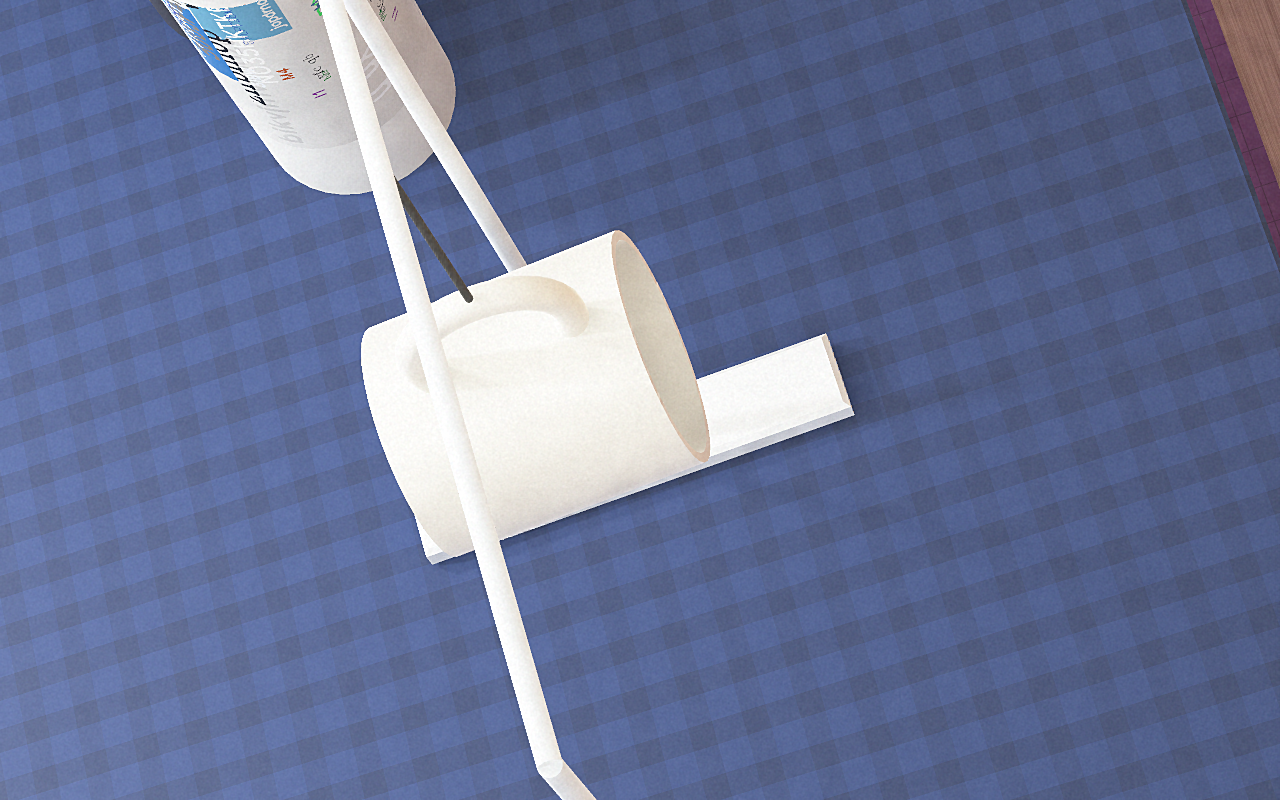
What distance separates the spot at (716,404) from the camera? Answer in a sentence.
The distance from the camera to the spot at (716,404) is 4.2 feet.
Estimate the camera's range to the spot at (1097,727). Answer in a sentence.
In camera coordinates, the spot at (1097,727) has a depth of 4.0 feet.
How distant is the mug at (542,392) from the spot at (133,331)? Answer in a sentence.
The distance from the spot at (133,331) to the mug at (542,392) is 1.2 feet.
Which object, the mug at (542,392) or the spot at (133,331), has more distance to the camera? Answer in a sentence.
Looking at the mug at (542,392) and the spot at (133,331), the one further back is the spot at (133,331).
